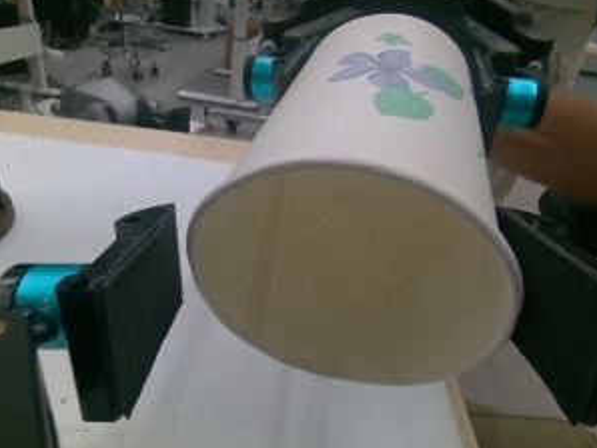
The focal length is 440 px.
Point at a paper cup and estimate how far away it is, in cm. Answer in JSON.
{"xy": [355, 269], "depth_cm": 8.7}
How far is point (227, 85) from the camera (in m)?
3.123
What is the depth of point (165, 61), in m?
3.494
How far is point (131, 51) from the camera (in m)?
3.372
